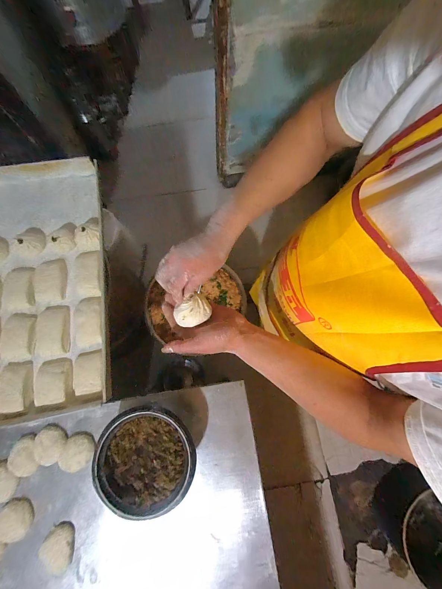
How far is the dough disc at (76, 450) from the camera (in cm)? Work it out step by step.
Edges: (85, 432), (69, 473)
True size ~ 9.7 cm
Size in pixels = sqrt((85 - 69)**2 + (473 - 432)**2) = 44 px
Focal length ~ 230 px
Distance from the camera = focal length * true size / size in pixels = 230 * 9.7 / 44 = 50.7 cm
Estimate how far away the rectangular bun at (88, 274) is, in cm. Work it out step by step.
Edges: (87, 252), (88, 297)
True size ~ 11.1 cm
Size in pixels = sqrt((88 - 87)**2 + (297 - 252)**2) = 45 px
Distance from the camera = focal length * true size / size in pixels = 230 * 11.1 / 45 = 56.7 cm
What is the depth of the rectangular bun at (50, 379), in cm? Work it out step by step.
Edges: (53, 359), (53, 405)
True size ~ 10.2 cm
Size in pixels = 405 - 359 = 46 px
Distance from the camera = focal length * true size / size in pixels = 230 * 10.2 / 46 = 51.0 cm
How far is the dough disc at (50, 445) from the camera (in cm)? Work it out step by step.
Edges: (49, 425), (49, 466)
True size ~ 9.3 cm
Size in pixels = 466 - 425 = 41 px
Distance from the camera = focal length * true size / size in pixels = 230 * 9.3 / 41 = 52.2 cm
